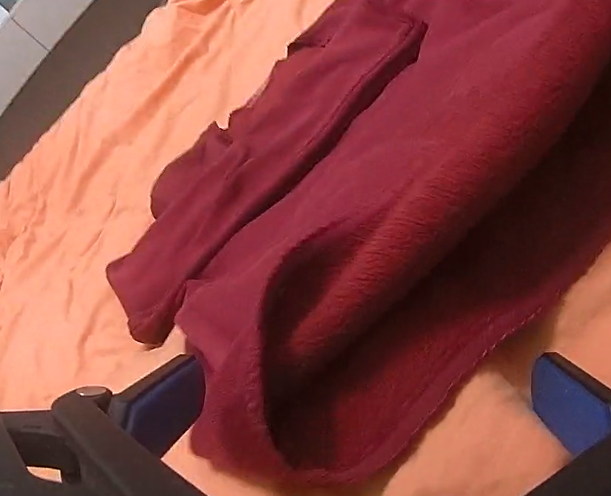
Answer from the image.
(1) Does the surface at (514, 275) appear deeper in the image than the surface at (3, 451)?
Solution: yes
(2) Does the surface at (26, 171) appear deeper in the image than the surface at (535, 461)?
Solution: yes
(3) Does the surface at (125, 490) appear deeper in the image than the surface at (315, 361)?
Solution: no
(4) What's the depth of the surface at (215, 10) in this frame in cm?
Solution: ~94.3 cm
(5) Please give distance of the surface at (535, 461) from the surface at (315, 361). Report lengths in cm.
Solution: ~7.0 cm
